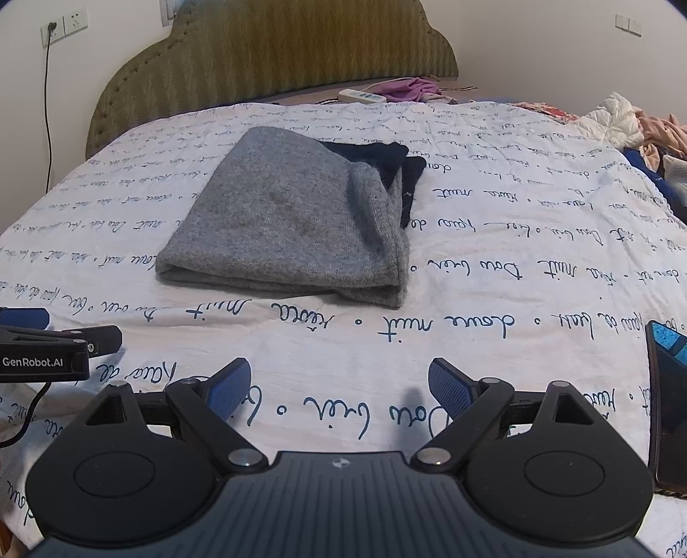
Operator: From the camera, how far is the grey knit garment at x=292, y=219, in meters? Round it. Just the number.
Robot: 0.25
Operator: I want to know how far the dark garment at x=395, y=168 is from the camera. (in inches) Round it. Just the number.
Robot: 12
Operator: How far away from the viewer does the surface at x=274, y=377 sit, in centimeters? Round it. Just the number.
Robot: 17
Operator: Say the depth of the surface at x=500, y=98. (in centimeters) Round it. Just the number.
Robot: 119
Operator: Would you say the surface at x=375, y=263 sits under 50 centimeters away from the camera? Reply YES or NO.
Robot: YES.
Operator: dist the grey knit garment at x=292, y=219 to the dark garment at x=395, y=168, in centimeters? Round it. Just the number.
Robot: 13
